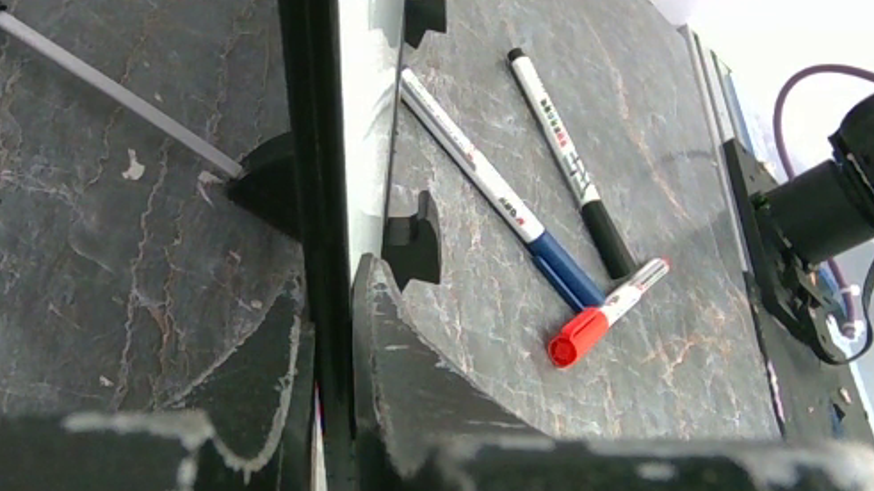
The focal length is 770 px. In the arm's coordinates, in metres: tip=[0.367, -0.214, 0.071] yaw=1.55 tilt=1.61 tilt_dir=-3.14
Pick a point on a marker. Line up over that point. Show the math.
Marker: pixel (604, 233)
Where the gripper would land: (184, 400)
Offset right in the picture: about 0.210 m
Offset up in the picture: about 0.148 m
Picture right, in the arm's axes = (cos(yaw), sin(yaw)) = (cos(1.55), sin(1.55)) = (0.021, 1.000)
Picture up, in the arm's axes = (-sin(yaw), cos(yaw)) = (-1.000, 0.021)
Move = offset right * picture right + offset up * picture up = 0.210 * (0.021, 1.000) + 0.148 * (-1.000, 0.021) = (-0.144, 0.213) m
Goal = tip + move = (0.367, -0.214) + (-0.144, 0.213) = (0.223, -0.001) m
Distance to move = sqrt((-0.144)^2 + 0.213^2) = 0.257 m
Lined up before moving (within 0.02 m)? 0.257 >= 0.02, so no
